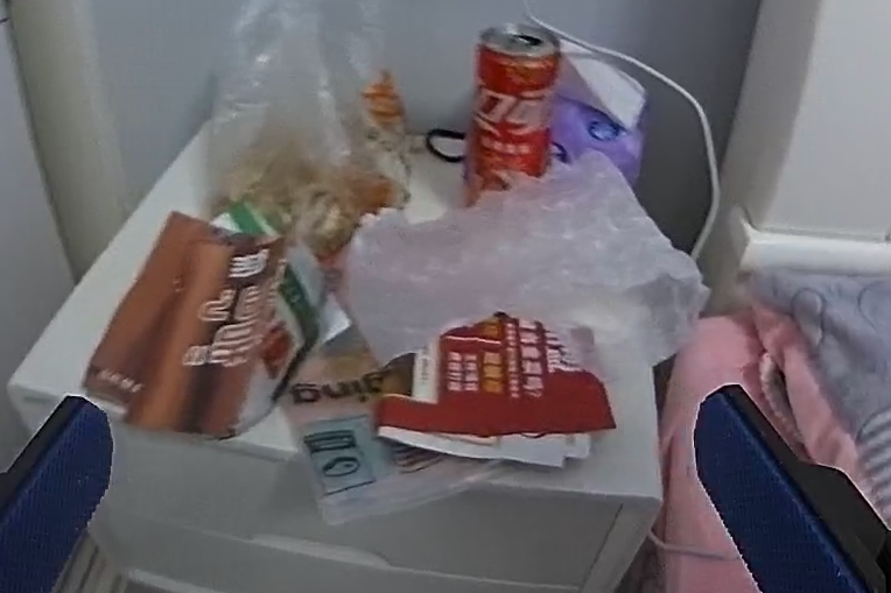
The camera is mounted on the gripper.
Query: Suppose a robot must pull the brown carton at [193, 327], not push it, so it lines up with the image centre. Which side of the brown carton at [193, 327] should the gripper hold, right or left?
Result: right
Query: To keep the brown carton at [193, 327] in the shot while discarding one half, right or left, which half goes?
Result: right
